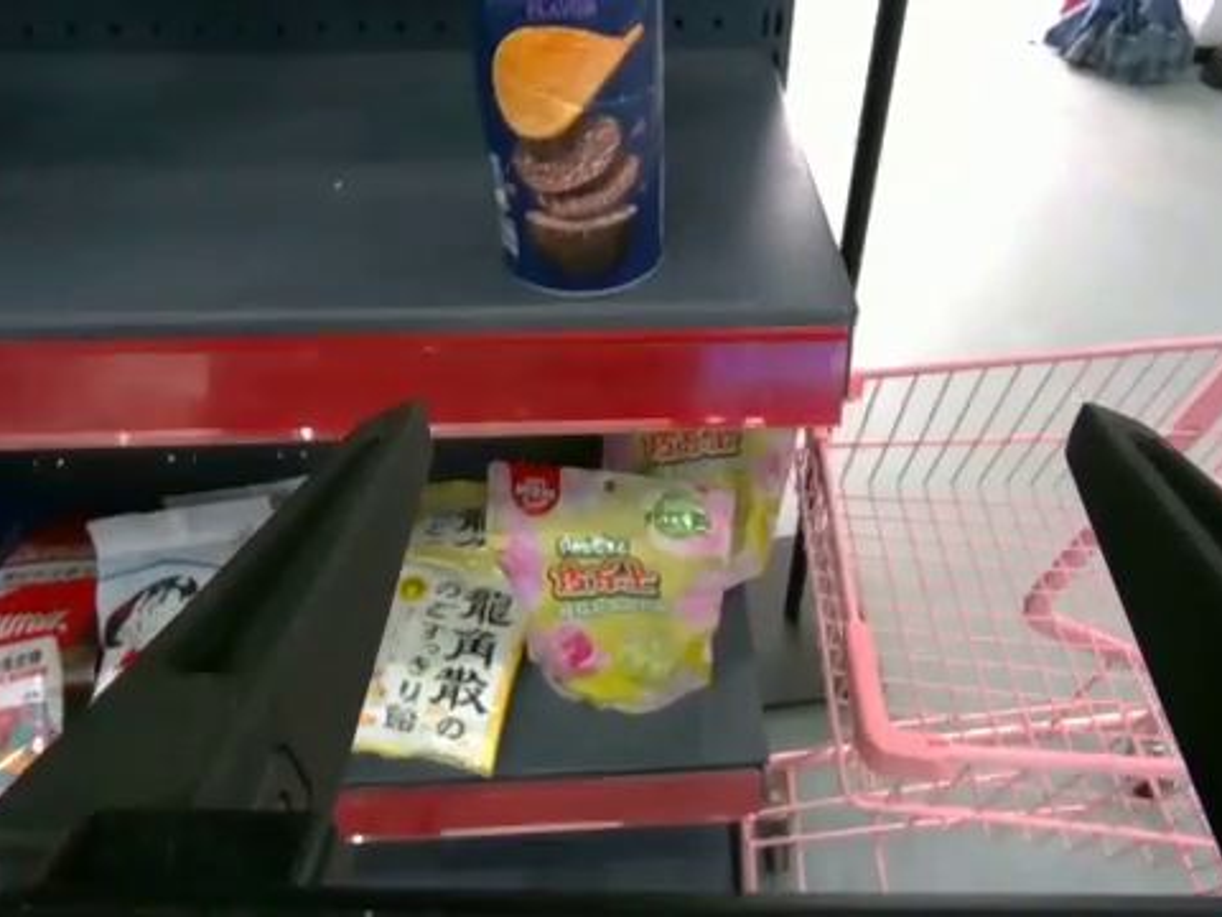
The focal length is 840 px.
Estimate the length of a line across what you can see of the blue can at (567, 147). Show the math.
Real size ~ 6.0 cm
Opposite edges: (490, 147), (663, 147)
Apparent size = 663 - 490 = 173 px
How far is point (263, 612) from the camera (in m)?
0.082
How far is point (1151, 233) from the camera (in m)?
2.271
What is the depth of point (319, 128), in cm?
44.3
